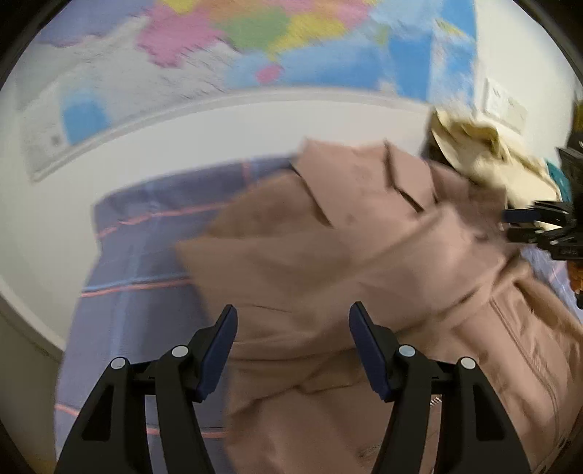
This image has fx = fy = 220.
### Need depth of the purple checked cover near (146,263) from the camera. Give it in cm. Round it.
22 cm.

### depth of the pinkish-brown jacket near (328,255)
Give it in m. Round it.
0.17 m, roughly.

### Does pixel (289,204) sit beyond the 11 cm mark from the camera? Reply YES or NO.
YES.

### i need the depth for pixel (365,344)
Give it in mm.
About 86 mm from the camera.

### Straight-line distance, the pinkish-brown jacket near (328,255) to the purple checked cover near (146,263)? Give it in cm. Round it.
That's roughly 21 cm.

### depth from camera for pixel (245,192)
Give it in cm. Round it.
Its depth is about 24 cm.

